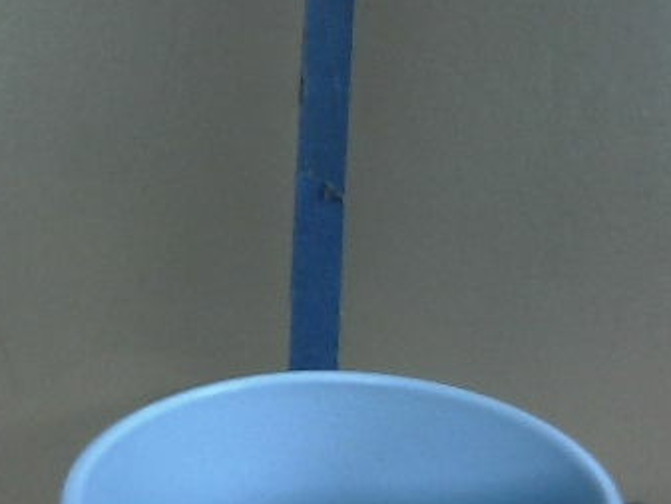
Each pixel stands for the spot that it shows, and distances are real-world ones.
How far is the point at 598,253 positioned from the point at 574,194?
0.013 m

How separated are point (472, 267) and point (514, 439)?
0.041 m

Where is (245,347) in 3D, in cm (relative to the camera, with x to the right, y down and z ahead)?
(-1.8, 1.9, 18.2)

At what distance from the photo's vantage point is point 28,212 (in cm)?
17.3

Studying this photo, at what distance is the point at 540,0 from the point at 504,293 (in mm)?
60

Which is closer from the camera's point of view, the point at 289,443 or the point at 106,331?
the point at 289,443

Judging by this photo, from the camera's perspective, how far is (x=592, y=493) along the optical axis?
15.9cm

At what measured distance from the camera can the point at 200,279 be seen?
0.180m

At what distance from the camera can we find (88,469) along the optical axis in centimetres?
14.8

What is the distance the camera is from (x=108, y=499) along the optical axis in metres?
0.144

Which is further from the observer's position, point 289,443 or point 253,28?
point 253,28

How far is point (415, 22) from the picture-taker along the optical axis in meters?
0.186

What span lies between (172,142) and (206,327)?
0.037 m

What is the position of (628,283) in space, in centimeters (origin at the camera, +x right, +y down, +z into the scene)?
(6.0, 0.6, 19.7)

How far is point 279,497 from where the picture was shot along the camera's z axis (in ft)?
0.493

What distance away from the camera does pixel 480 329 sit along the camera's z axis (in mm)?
191

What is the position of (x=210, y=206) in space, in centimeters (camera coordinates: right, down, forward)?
(-2.5, -0.9, 18.0)

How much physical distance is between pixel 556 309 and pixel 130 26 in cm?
10.3

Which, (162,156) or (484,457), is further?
(162,156)

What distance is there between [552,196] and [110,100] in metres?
0.091

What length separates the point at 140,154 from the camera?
0.177m
